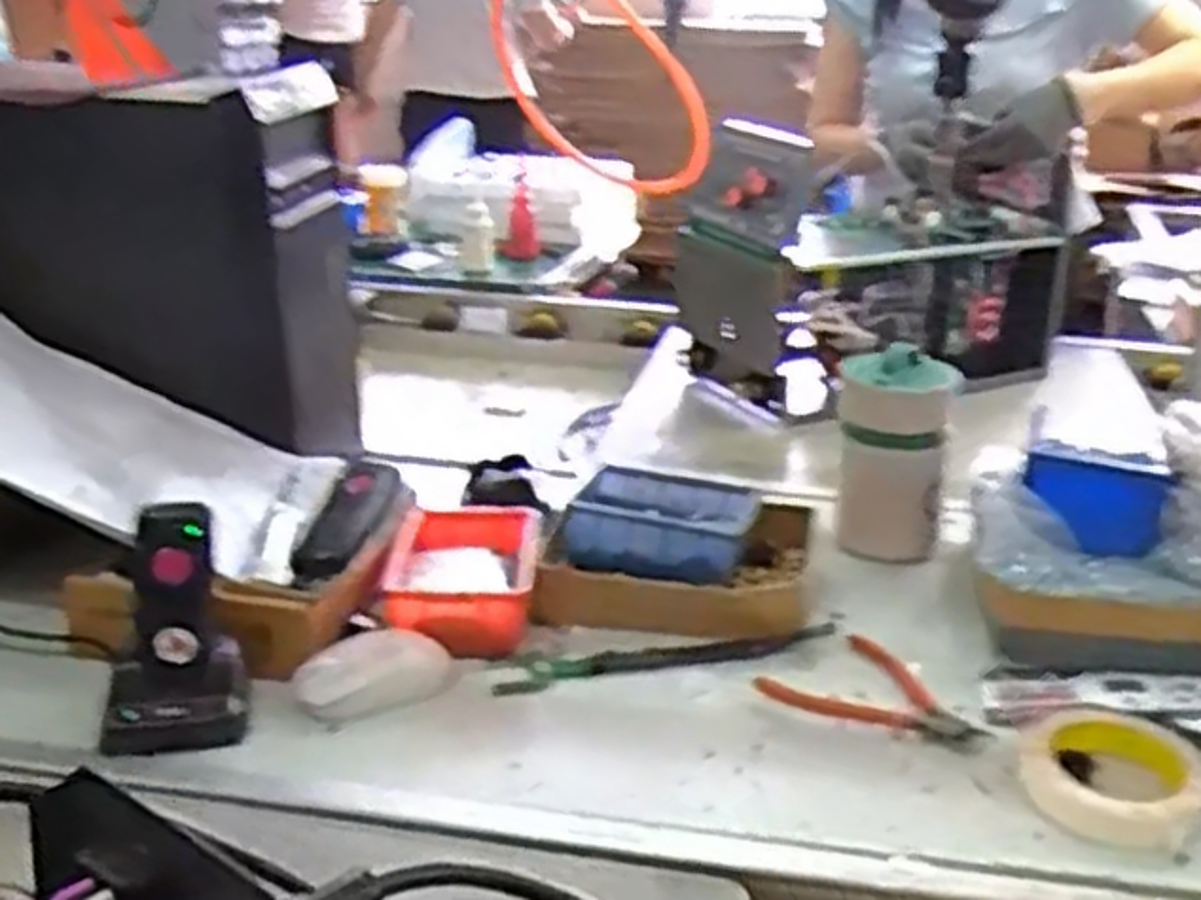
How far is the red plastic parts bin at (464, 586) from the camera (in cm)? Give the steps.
Edges: (379, 583), (535, 583)
Real span ≈ 11.6 cm
Span in pixels = 535 − 379 = 156 px
Focal length ≈ 1270 px
Distance from the camera = focal length × real span ÷ span in pixels = 1270 × 11.6 ÷ 156 = 94.4 cm
